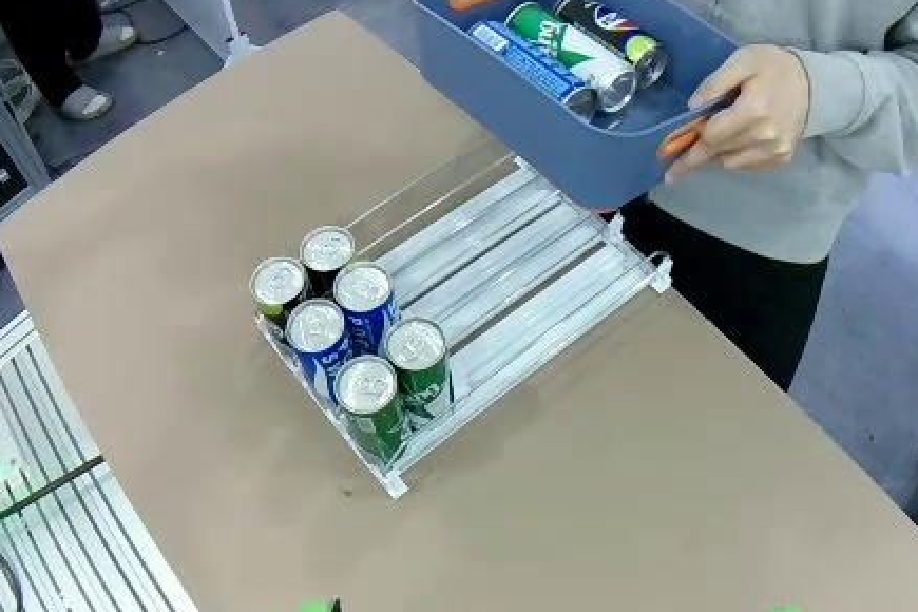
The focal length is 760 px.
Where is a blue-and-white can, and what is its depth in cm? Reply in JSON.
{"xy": [361, 288], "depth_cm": 64.0}
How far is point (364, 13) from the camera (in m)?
2.205
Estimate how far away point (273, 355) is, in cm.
76.7
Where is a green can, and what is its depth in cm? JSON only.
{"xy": [366, 383], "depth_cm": 60.7}
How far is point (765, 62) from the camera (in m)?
0.538
